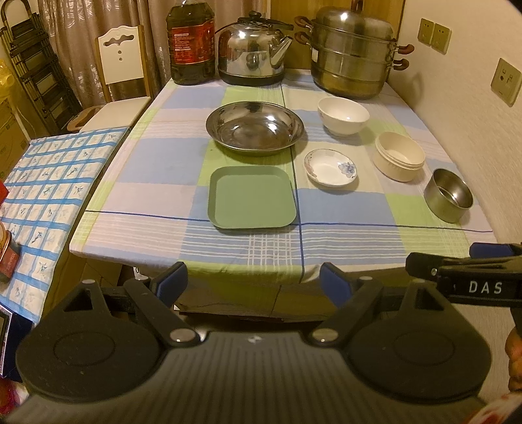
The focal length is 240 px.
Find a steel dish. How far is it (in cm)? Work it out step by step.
Position in the image: (255, 127)
Endpoints: (205, 126), (305, 129)
Apparent size = √((305 − 205)² + (129 − 126)²) = 100 px
Real size ≈ 21.7 cm
Depth = focal length × real size / apparent size = 240 × 21.7 / 100 = 52.1 cm
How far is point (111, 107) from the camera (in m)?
1.366
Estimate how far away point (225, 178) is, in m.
0.443
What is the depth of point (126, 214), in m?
0.385
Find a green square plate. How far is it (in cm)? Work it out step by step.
Position in the image: (252, 201)
Endpoints: (208, 197), (294, 197)
Apparent size = 294 − 208 = 86 px
Real size ≈ 14.5 cm
Depth = focal length × real size / apparent size = 240 × 14.5 / 86 = 40.5 cm
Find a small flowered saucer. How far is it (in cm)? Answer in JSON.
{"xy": [330, 167], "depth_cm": 46.4}
